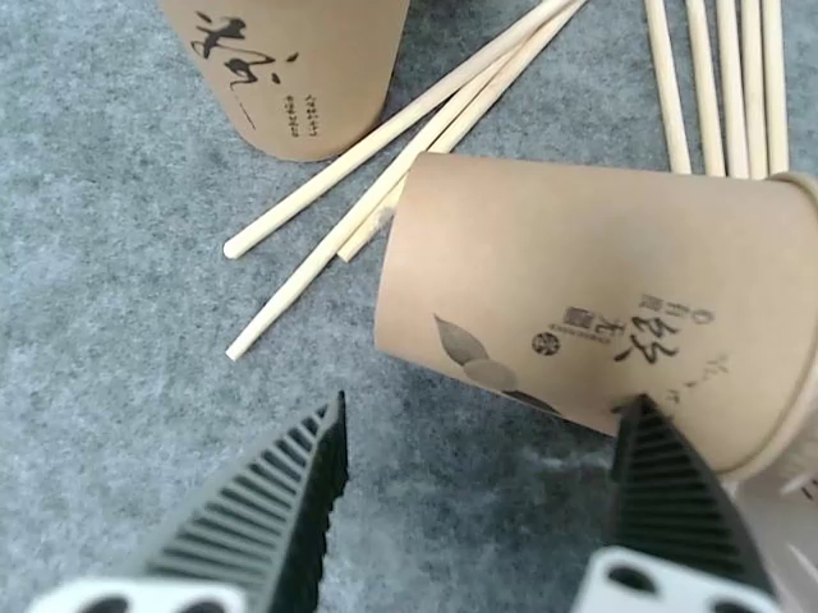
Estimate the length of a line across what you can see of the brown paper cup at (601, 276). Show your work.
True span ≈ 5.0 cm
Edge pixels: (593, 426), (607, 169)
Span in pixels = √((607 - 593)² + (426 - 169)²) = 257 px
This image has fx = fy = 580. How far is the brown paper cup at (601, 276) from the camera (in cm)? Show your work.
Depth = focal length × true span / span in pixels = 580 × 5.0 / 257 = 11.3 cm
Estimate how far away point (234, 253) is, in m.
0.163
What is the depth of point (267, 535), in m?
0.082
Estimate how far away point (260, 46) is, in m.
0.122
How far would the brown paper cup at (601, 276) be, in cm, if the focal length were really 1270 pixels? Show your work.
Depth = focal length × true span / span in pixels = 1270 × 5.0 / 257 = 24.7 cm
